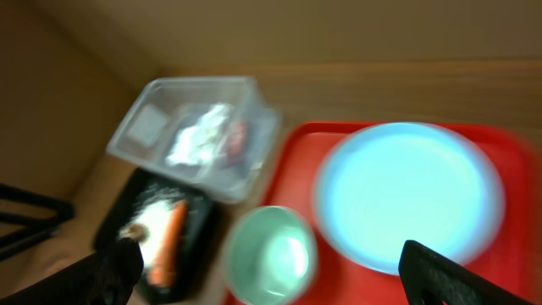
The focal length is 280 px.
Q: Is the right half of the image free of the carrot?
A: yes
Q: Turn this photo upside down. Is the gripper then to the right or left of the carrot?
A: left
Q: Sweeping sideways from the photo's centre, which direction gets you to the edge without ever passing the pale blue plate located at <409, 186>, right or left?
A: left
